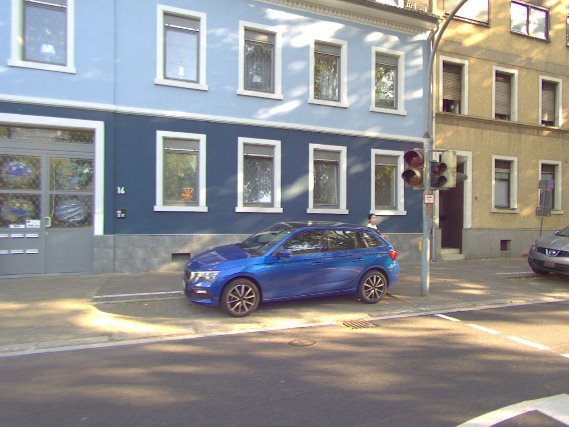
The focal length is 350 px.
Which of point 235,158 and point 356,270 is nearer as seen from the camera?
point 356,270

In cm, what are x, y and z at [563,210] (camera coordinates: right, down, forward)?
(1181, -11, 1485)

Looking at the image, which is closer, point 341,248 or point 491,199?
point 341,248

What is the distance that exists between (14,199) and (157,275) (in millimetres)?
3954

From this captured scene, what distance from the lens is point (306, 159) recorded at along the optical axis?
10.9 meters

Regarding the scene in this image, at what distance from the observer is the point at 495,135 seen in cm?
1362

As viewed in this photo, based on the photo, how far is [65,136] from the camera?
9081 millimetres

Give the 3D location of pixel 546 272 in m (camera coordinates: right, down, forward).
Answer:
(7.50, 1.62, 10.01)

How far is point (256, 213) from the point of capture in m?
10.4

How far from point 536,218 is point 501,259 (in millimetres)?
3462

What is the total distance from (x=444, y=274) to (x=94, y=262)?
30.0 feet

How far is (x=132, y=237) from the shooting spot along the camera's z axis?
9248 millimetres

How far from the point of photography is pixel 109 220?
9.13m

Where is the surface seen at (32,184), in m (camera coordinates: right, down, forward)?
(-6.31, -0.71, 8.76)

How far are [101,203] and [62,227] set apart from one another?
3.68 feet

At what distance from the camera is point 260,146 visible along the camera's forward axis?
10648 millimetres

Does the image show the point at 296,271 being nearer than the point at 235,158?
Yes

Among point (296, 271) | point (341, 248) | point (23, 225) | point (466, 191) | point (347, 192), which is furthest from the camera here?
point (466, 191)

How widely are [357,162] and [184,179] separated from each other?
5521 millimetres

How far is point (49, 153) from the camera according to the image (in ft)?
29.0

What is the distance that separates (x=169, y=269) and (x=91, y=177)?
10.1 feet

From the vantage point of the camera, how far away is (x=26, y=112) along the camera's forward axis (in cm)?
849

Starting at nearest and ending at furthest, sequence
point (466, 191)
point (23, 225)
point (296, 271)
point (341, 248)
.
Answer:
point (296, 271)
point (341, 248)
point (23, 225)
point (466, 191)
